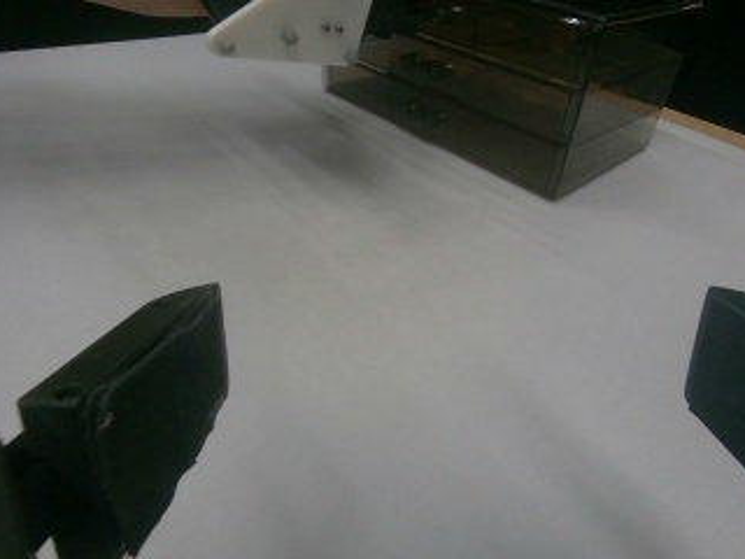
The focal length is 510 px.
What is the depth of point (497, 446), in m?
0.179
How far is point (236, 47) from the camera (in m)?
0.206
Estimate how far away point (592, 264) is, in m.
0.265
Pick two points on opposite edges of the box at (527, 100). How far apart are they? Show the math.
Physical span ~ 23.7 cm
Endpoints: (345, 100), (664, 100)
Apparent span = 664 - 345 = 319 px
